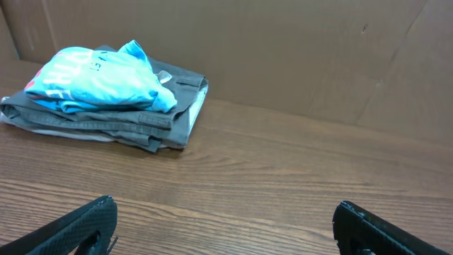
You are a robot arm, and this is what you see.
Could you estimate how far the cloth @ (92, 81) is from the camera? Give it in inches. Round it. Answer in JSON.
=> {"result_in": 13}
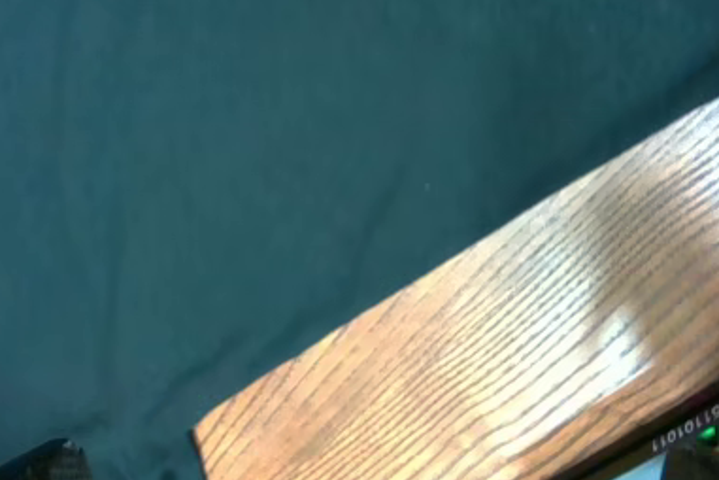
Could you estimate how far the black fabric @ (155, 125) is from the camera? Give it in inches. Round it. Answer in JSON.
=> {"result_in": 11}
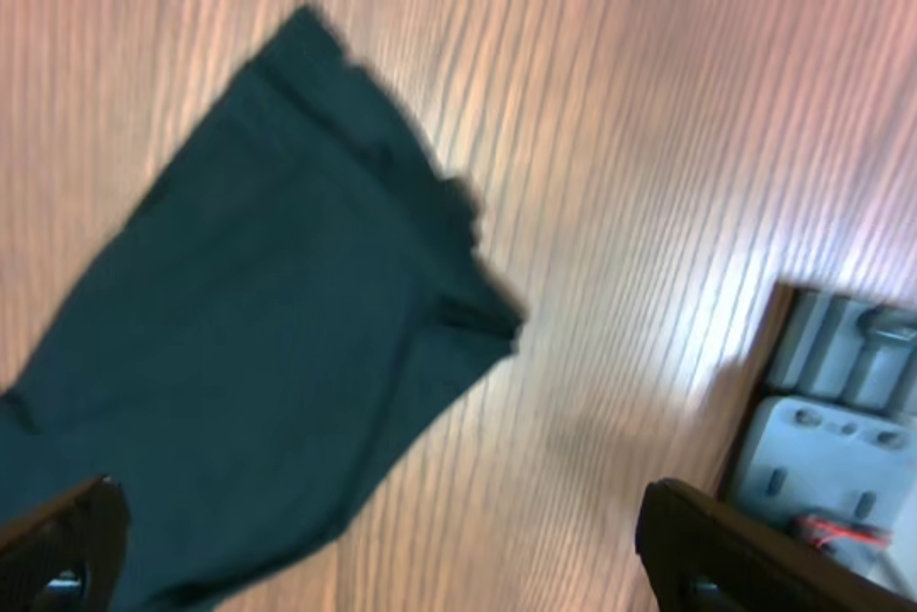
Could you estimate how far the black garment @ (282, 320) is from the camera? Give it in inches. Round it. Answer in JSON.
=> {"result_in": 13}
